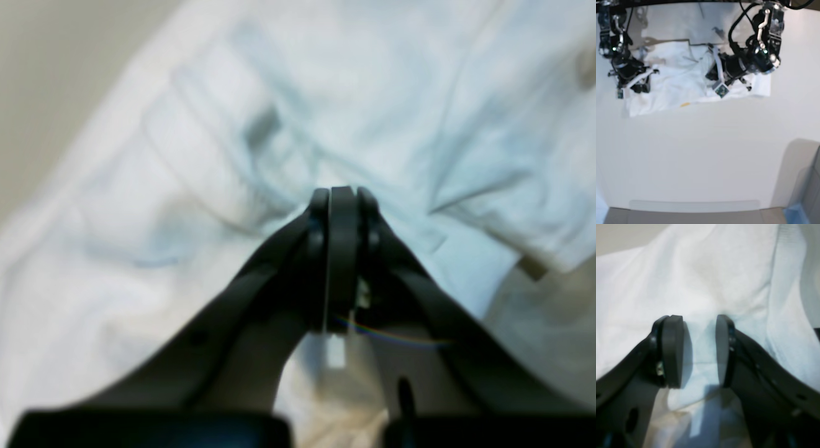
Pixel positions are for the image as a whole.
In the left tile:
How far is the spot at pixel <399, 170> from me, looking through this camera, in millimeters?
143 millimeters
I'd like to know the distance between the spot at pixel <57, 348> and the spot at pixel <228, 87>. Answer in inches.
5.0 inches
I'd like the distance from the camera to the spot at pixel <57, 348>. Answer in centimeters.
14.7 centimeters
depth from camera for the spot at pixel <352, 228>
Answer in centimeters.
9.4 centimeters
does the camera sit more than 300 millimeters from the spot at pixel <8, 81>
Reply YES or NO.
NO
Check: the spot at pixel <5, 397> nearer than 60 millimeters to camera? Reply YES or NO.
NO
